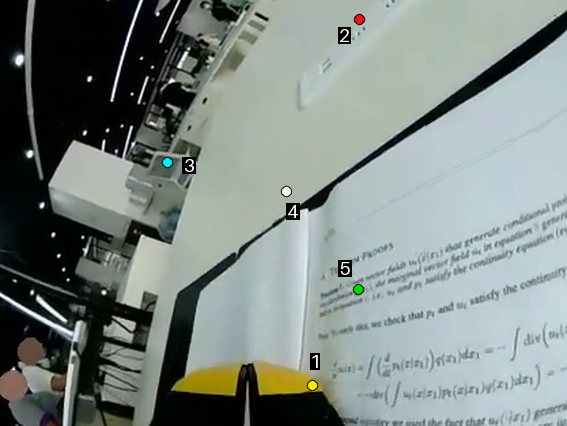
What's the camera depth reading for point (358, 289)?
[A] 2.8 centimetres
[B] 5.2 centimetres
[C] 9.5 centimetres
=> [C]
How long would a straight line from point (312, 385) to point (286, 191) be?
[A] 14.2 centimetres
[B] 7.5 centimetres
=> [A]
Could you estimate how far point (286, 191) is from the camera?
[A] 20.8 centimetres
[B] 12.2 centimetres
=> [A]
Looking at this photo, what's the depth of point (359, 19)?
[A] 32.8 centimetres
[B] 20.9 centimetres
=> [B]
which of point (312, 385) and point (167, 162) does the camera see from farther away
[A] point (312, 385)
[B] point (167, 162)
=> [B]
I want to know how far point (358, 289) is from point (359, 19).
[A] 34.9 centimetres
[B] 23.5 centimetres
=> [B]
